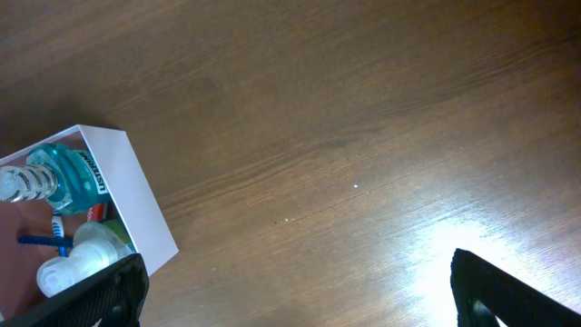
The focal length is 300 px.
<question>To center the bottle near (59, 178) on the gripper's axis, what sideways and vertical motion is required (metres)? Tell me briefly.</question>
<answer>Move 0.224 m to the left and 0.061 m down.</answer>
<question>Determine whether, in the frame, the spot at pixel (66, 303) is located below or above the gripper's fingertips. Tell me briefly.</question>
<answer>In the frame, the spot at pixel (66, 303) is below the gripper's fingertips.</answer>
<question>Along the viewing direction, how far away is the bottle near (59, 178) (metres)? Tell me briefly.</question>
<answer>Somewhere near 0.285 m.</answer>
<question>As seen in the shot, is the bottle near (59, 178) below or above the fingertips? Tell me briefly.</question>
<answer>In the shot, the bottle near (59, 178) is above the fingertips.</answer>
